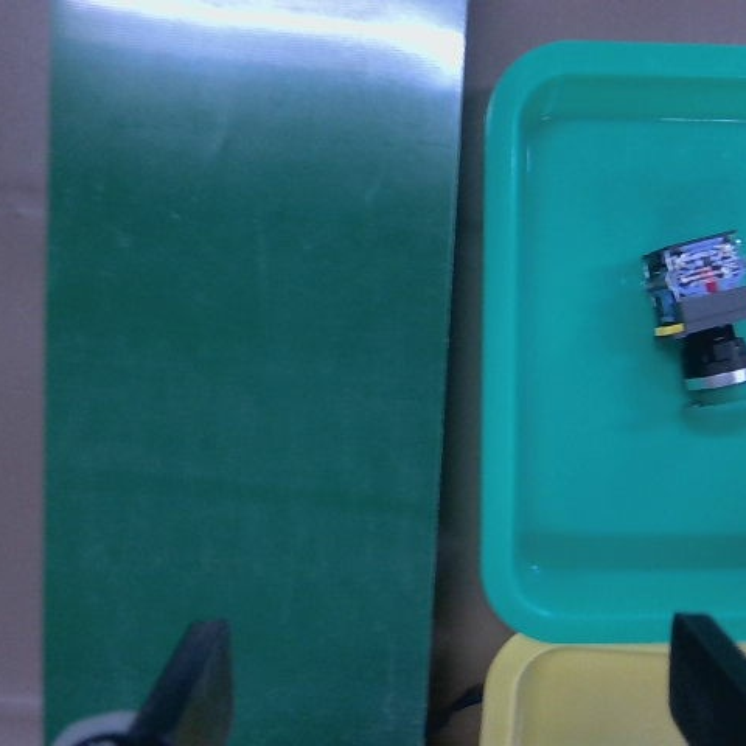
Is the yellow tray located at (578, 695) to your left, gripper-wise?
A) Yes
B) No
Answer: B
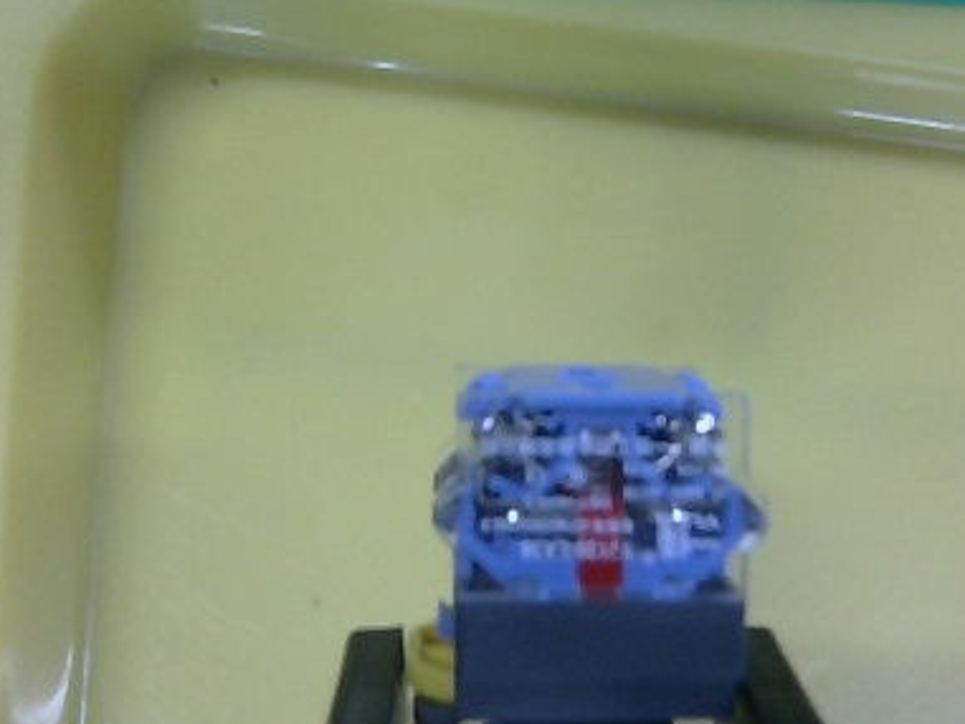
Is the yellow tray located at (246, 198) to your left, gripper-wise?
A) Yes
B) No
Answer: A
